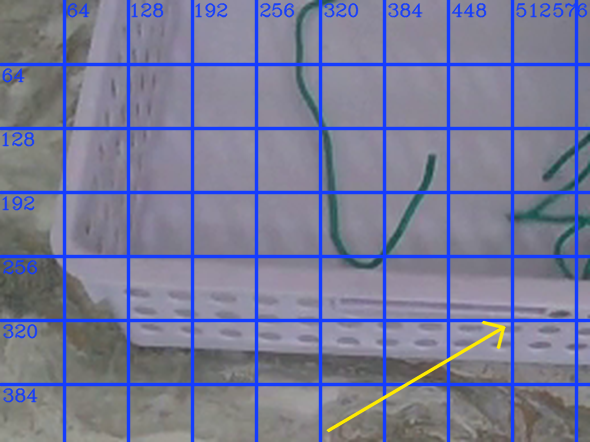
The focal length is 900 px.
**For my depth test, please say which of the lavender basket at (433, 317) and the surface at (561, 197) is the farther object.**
The surface at (561, 197).

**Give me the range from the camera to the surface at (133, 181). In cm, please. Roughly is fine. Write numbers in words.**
Thirty-seven centimetres.

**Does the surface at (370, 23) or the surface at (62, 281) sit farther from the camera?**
The surface at (370, 23).

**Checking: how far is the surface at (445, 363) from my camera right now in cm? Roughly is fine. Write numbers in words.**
Thirty-six centimetres.

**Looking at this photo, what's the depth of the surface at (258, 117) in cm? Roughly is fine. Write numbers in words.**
Forty-two centimetres.

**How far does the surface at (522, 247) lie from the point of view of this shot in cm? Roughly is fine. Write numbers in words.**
Thirty-eight centimetres.

